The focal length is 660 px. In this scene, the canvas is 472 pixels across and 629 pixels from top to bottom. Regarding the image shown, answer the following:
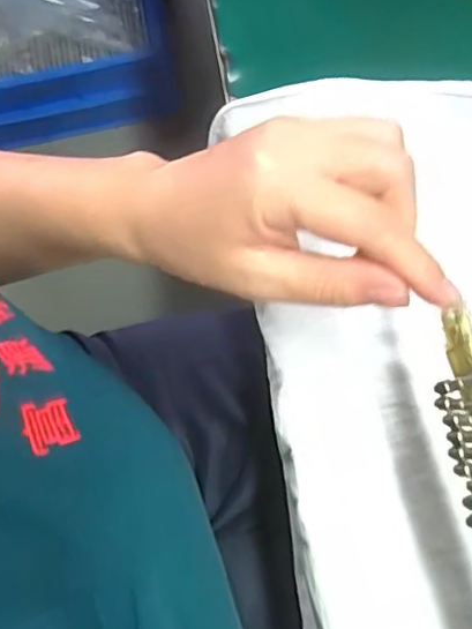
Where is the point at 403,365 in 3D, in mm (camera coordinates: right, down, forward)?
(88, 25, 353)

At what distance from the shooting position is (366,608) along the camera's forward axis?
337 millimetres

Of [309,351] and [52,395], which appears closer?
[52,395]

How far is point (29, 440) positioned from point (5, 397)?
0.62 inches

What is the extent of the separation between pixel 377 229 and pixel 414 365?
152 millimetres

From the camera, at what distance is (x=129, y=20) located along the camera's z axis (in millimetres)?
1046

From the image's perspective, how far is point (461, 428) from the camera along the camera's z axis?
0.263 m

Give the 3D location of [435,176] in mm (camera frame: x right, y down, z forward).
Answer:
(116, -80, 368)

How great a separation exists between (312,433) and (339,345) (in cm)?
4.6

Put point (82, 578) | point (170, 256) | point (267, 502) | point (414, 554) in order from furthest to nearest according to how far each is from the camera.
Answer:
point (267, 502) → point (414, 554) → point (170, 256) → point (82, 578)

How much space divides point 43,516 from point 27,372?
0.047m

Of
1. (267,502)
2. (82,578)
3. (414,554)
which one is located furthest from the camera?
(267,502)

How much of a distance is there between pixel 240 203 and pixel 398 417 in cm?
17.2

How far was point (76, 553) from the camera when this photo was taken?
0.230 m

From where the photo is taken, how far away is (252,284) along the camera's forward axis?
242mm

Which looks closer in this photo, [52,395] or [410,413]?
[52,395]

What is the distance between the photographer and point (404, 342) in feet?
1.165

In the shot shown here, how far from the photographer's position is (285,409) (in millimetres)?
355

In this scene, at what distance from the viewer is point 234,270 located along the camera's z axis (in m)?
0.242

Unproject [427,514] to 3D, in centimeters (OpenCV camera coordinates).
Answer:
(9.4, 9.3, 33.9)

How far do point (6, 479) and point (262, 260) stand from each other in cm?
10.5

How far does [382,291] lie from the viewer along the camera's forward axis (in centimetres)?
22.8

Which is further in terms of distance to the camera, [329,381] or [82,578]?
[329,381]
